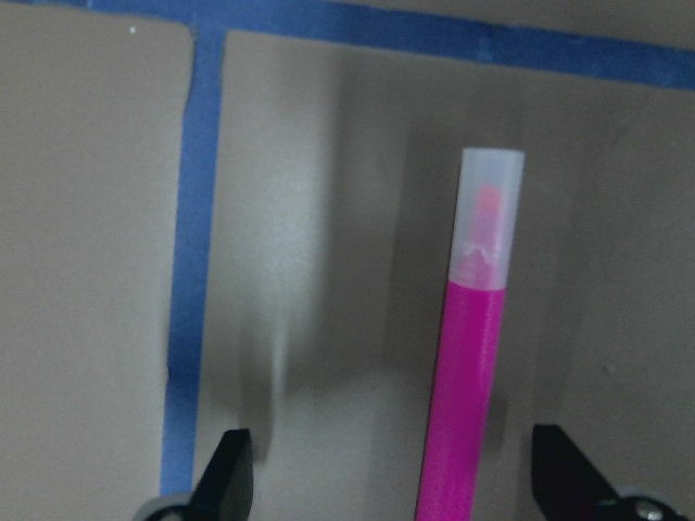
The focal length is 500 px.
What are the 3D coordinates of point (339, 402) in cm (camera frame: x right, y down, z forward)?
(-0.4, 4.5, 15.8)

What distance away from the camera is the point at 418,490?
16.0 centimetres

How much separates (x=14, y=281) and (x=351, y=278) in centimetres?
10.1

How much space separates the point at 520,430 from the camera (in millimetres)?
160

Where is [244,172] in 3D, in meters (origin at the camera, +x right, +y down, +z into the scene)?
(-0.031, -0.025, 0.144)

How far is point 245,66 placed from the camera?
138mm

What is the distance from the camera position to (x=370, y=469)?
16.2 cm

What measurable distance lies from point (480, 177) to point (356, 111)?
1.53 inches

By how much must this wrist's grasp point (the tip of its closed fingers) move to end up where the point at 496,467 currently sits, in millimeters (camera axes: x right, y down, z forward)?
(35, 9, 2)

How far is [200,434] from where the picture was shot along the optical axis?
0.16 m

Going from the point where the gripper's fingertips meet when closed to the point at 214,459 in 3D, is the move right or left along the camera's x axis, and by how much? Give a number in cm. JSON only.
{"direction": "left", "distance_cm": 4.7}

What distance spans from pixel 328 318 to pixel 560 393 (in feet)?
0.25

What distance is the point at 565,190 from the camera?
145mm

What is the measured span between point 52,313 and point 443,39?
140 mm

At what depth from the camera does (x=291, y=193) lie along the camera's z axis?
0.477 ft

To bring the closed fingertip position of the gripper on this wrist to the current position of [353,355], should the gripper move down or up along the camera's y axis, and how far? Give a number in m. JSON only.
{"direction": "up", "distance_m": 0.029}

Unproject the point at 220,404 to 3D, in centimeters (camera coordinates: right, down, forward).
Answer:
(-4.1, 4.6, 15.8)

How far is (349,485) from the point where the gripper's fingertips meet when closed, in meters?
0.02

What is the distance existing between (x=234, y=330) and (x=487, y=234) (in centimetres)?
8.0

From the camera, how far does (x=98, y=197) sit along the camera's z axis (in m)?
0.15

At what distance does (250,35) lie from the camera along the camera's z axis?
0.14 metres

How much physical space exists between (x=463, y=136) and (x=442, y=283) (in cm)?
4.3
